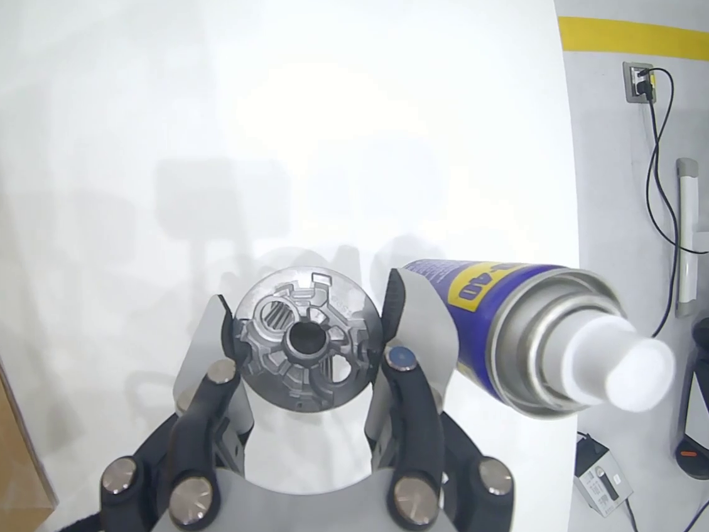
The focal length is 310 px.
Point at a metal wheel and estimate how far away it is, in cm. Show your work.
Position in the image: (303, 350)
Edge pixels: (308, 267), (308, 411)
Apparent span = 411 - 267 = 144 px
Real span ≈ 5.1 cm
Depth = focal length · real span / apparent span = 310 · 5.1 / 144 = 11.0 cm
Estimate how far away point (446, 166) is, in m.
0.166
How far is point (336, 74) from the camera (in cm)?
15.6
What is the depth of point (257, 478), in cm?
18.5
